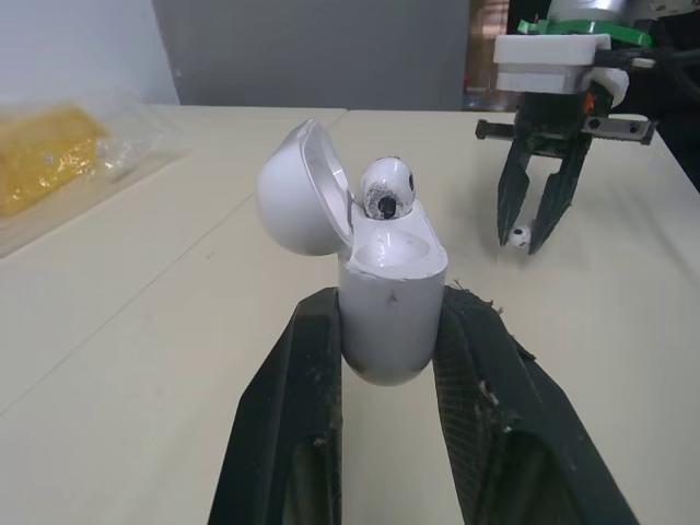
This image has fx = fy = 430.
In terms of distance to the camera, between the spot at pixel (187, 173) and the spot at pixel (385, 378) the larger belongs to the spot at pixel (187, 173).
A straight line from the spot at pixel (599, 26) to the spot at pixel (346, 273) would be 0.216 m long.
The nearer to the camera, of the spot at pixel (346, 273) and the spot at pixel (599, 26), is the spot at pixel (346, 273).
